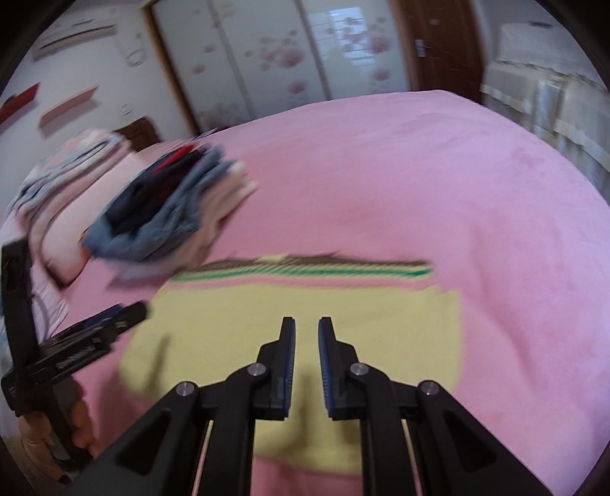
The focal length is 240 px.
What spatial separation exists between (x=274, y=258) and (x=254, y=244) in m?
0.068

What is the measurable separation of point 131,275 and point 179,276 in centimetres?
19.0

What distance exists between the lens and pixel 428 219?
0.255 metres

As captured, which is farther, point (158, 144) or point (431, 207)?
point (158, 144)

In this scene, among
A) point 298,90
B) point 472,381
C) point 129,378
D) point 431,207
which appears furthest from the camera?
point 298,90

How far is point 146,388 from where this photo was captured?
7.27 inches

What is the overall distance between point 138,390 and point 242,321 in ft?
0.519

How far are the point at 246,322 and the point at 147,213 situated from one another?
0.724 feet

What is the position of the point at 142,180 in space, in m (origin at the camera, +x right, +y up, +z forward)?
(-0.239, 0.120, 0.264)

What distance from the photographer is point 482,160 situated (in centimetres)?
31.4

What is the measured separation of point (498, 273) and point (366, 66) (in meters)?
1.940

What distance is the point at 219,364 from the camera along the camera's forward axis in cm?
19.2

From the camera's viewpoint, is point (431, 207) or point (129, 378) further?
point (431, 207)

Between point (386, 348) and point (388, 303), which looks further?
point (388, 303)

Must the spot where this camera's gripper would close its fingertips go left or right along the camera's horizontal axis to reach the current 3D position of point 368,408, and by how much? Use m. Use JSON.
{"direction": "right", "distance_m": 0.018}

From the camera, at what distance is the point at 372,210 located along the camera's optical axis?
11.68 inches

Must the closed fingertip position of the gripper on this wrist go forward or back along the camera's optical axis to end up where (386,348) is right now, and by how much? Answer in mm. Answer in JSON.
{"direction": "forward", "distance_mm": 32}

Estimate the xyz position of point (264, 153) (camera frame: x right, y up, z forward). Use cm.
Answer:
(-12.0, 32.0, 62.3)

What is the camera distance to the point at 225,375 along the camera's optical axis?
0.601ft

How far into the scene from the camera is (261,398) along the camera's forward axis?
0.219 feet

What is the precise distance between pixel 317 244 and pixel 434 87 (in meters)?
2.661

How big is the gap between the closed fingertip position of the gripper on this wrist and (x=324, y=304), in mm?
77

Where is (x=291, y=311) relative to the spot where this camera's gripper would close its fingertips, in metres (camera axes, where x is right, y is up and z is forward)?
(-0.014, -0.008, 0.079)

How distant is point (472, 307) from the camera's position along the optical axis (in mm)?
169

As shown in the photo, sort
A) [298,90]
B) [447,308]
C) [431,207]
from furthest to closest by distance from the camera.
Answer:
[298,90], [431,207], [447,308]

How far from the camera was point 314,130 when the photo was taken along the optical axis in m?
0.671

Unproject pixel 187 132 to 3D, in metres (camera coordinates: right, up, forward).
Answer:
(-1.176, 1.290, 1.847)
